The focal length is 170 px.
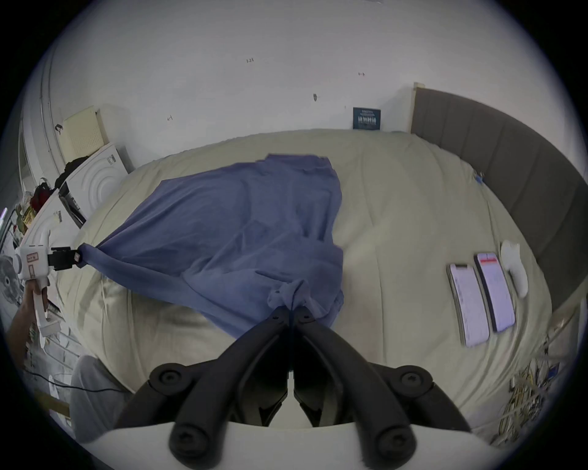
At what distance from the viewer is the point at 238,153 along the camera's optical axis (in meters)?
0.63

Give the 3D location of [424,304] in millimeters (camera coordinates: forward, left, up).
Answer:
(186, -182, -96)

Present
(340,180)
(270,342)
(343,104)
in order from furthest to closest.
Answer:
(343,104)
(340,180)
(270,342)

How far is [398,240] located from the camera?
26.3 cm

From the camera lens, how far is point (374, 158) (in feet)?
1.55

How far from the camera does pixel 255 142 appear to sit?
0.72 m

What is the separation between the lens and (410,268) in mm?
227

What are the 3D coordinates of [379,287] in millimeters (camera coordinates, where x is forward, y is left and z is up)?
(215, -118, -72)

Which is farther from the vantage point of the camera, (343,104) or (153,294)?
(343,104)

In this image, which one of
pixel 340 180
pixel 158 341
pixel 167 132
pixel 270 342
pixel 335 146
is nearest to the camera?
pixel 270 342

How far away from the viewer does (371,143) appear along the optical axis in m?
0.58

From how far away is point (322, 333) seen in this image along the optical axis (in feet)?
0.25

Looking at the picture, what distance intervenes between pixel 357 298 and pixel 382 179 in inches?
12.48

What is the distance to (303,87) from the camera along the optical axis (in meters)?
0.74

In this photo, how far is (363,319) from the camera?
19.0cm

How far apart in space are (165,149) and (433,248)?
159.7 cm

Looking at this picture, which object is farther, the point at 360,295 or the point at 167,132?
the point at 167,132

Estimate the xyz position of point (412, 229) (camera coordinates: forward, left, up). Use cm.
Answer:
(27.5, -22.1, 1.2)

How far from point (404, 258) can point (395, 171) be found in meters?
0.29

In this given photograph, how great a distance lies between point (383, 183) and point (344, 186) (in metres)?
0.10

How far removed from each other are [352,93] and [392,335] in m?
1.11

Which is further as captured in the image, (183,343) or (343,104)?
(343,104)

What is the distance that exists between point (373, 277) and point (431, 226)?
0.18 m
